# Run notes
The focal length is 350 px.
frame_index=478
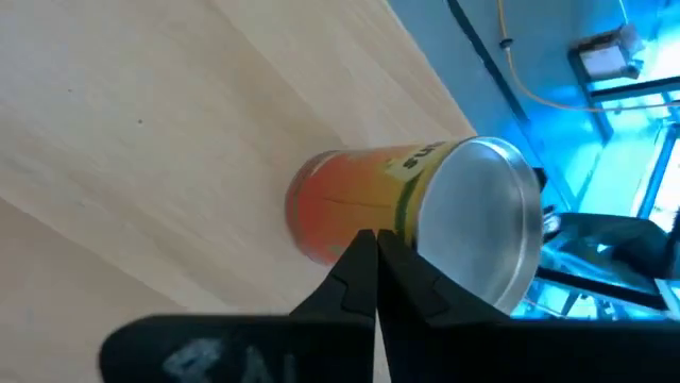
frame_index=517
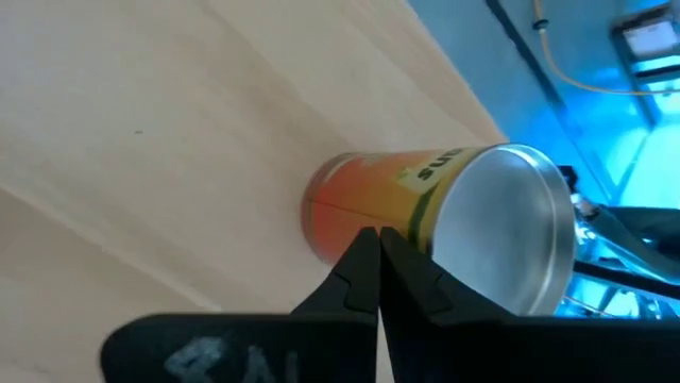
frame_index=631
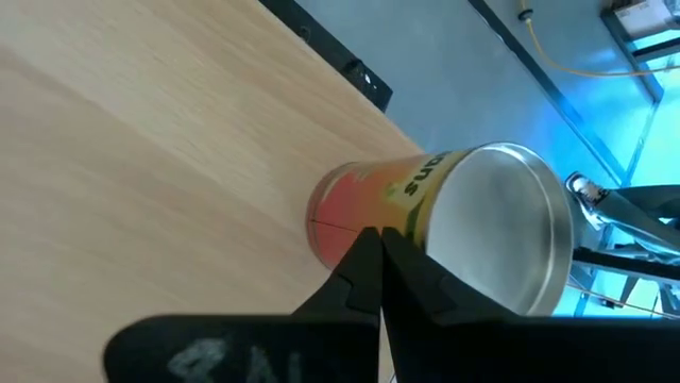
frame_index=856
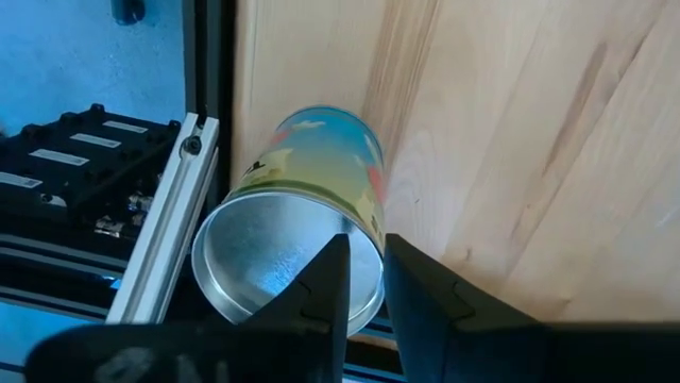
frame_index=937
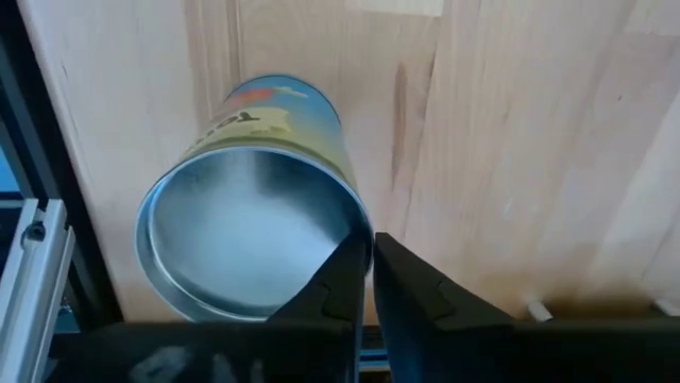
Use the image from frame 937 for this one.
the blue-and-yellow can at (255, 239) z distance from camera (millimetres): 115
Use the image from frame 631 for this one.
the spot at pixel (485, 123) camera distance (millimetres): 1573
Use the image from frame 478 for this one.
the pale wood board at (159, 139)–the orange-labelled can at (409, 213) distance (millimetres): 116
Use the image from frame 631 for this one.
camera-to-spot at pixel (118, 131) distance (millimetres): 151
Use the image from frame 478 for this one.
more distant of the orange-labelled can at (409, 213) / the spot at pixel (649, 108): spot at pixel (649, 108)
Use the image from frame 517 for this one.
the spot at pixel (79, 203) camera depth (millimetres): 141
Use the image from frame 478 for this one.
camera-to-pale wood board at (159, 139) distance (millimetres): 156
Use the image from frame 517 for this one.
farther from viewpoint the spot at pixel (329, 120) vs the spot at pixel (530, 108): spot at pixel (530, 108)
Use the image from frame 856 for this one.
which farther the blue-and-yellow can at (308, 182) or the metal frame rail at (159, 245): metal frame rail
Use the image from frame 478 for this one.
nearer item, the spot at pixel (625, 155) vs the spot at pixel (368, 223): spot at pixel (368, 223)
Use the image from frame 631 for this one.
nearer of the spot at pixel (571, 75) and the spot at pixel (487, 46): spot at pixel (487, 46)
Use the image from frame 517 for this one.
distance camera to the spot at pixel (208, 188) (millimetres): 162
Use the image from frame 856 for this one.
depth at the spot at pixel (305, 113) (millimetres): 180
